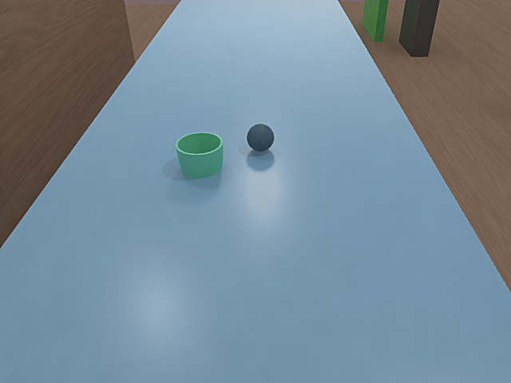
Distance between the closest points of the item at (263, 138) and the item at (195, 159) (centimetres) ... 4
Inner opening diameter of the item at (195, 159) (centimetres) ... 6
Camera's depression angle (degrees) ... 35
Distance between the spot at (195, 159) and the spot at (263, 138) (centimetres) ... 11
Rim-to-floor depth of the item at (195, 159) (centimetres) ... 3
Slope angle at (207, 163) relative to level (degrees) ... 86
